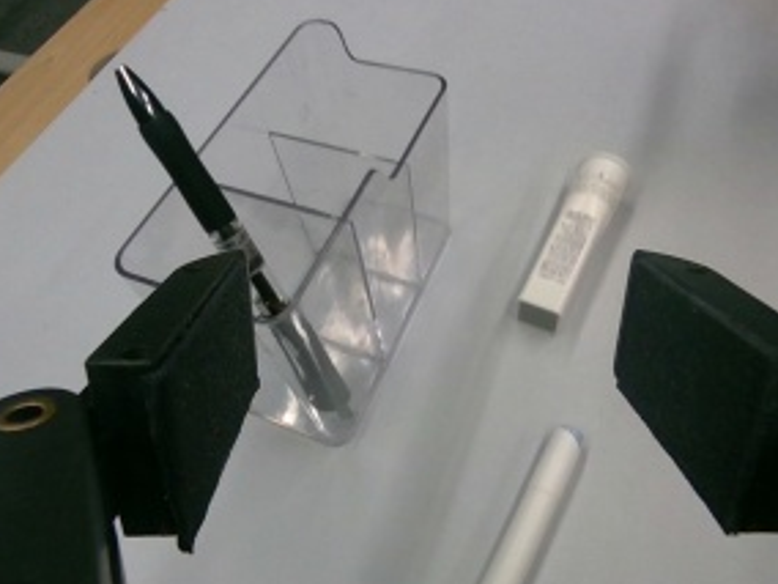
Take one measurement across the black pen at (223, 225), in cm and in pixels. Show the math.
True size ≈ 13.8 cm
Endpoints: (122, 66), (344, 416)
Size in pixels = √((344 − 122)² + (416 − 66)²) = 414 px
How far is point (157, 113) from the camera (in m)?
0.178
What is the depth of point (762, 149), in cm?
30.3
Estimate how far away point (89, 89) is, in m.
0.392
